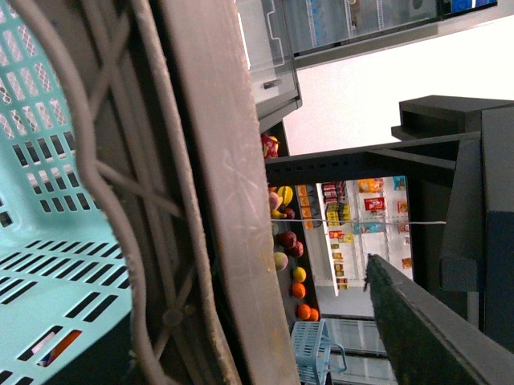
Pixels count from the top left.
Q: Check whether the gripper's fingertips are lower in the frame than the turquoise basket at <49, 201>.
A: yes
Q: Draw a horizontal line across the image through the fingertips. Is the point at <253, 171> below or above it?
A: above
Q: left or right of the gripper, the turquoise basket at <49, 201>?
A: left
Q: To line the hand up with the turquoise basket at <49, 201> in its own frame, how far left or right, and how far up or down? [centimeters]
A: 20.6 left, then 8.7 down
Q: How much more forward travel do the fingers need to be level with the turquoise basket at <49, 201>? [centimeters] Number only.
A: 18.2
